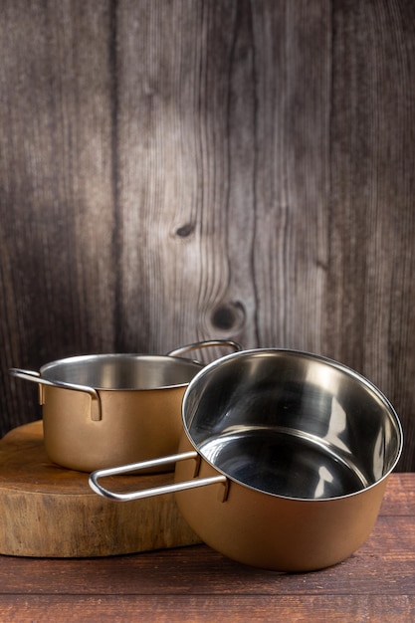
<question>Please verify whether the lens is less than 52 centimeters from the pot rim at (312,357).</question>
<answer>no</answer>
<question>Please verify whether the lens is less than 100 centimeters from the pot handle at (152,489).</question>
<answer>yes</answer>
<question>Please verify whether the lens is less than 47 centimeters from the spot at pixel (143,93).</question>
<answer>no</answer>
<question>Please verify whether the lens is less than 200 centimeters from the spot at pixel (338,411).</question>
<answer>yes</answer>
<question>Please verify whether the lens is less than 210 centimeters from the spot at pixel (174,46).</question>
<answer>yes</answer>
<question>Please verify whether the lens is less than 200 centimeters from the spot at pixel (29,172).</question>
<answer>yes</answer>
